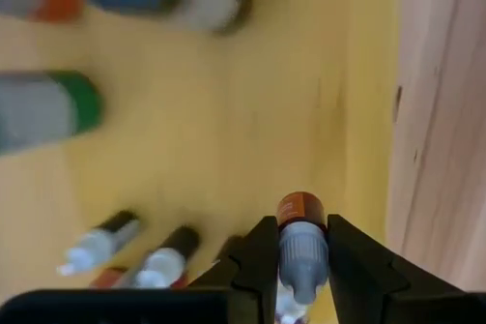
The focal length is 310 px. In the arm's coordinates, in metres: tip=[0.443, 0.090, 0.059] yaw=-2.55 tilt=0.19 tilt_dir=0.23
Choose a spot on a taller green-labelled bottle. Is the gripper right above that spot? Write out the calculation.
Taller green-labelled bottle: pixel (30, 109)
Spot straight below the gripper: (305, 231)
Offset right in the image ≈ -0.113 m
Offset up in the image ≈ 0.042 m
Image right, in the arm's axes = (cos(yaw), sin(yaw)) = (cos(-2.55), sin(-2.55)) = (-0.830, -0.558)
Image up, in the arm's axes = (-sin(yaw), cos(yaw)) = (0.558, -0.830)
Move = offset right × image right + offset up × image up = -0.113 × (-0.830, -0.558) + 0.042 × (0.558, -0.830) = (0.117, 0.028) m
Goal = tip + move = (0.443, 0.090) + (0.117, 0.028) = (0.560, 0.118) m
Distance to move = √(0.117² + 0.028²) = 0.120 m
Lined up (within 0.02 m)? 0.120 ≥ 0.02, so no
